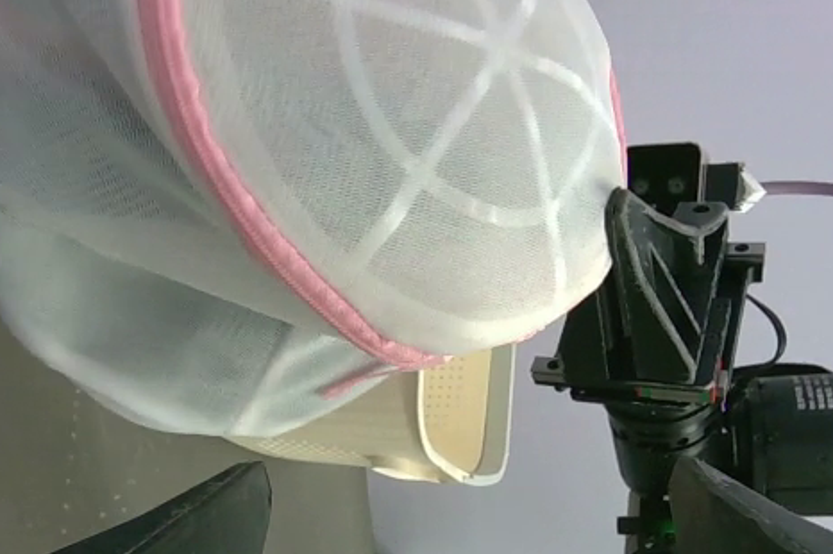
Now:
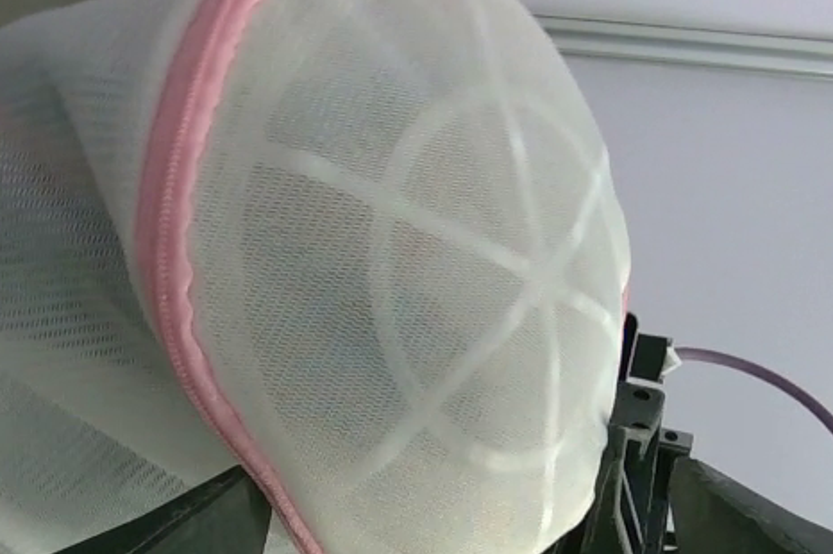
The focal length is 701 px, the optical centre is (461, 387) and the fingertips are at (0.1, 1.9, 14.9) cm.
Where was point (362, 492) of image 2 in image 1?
[382, 254]
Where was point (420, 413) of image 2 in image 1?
[417, 178]
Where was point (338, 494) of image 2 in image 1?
[362, 259]
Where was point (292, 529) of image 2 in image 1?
[330, 311]
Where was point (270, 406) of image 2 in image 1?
[286, 187]
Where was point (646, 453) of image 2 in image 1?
[704, 255]
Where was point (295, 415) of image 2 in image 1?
[309, 192]
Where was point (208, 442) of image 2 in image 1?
[241, 254]
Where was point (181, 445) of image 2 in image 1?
[226, 266]
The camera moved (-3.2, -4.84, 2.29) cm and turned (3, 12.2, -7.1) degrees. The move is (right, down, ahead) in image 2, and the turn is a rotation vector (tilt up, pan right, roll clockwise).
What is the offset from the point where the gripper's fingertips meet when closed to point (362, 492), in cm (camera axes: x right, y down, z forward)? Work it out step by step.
Same point in image 1: (382, 254)
Lens distortion: small
With the camera's turn undone = (382, 254) rotated by (-3, -12.2, 7.1) degrees = (242, 268)
Shift in y = 268 - 492 = -224 px
Pixels from centre = 268 - 387 = -119 px
Depth = (focal length * move down - pixels from centre * move ahead) / shift = (701 * (-4.84) - (-119) * 2.29) / (-224) = (-3392.84 - (-272.51)) / (-224) = -3120.33 / (-224) = 13.9 cm
Right of the camera = (x - centre x) * depth / focal length = (362 - 461) * 13.9 / 701 = -2.0 cm
Down from the camera = (y - centre y) * depth / focal length = (492 - 387) * 13.9 / 701 = 2.1 cm
From the fingertips = (right, down, depth) - fingertips = (-2.0, 2.1, 13.9) - (0.1, 1.9, 14.9) = (-2.1, 0.2, -1.0) cm
Would the fingertips close on that exact spot? maybe
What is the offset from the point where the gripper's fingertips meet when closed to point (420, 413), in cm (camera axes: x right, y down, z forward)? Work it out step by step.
Same point in image 1: (417, 178)
Lens distortion: small
With the camera's turn undone = (417, 178) rotated by (-3, -12.2, 7.1) degrees = (290, 198)
Shift in y = 198 - 413 = -215 px
Pixels from centre = 198 - 387 = -189 px
Depth = (focal length * move down - pixels from centre * move ahead) / shift = (701 * (-4.84) - (-189) * 2.29) / (-215) = (-3392.84 - (-432.81)) / (-215) = -2960.03 / (-215) = 13.8 cm
Right of the camera = (x - centre x) * depth / focal length = (420 - 461) * 13.8 / 701 = -0.8 cm
Down from the camera = (y - centre y) * depth / focal length = (413 - 387) * 13.8 / 701 = 0.5 cm
From the fingertips = (right, down, depth) - fingertips = (-0.8, 0.5, 13.8) - (0.1, 1.9, 14.9) = (-0.9, -1.4, -1.1) cm
Would the fingertips close on that exact spot? maybe
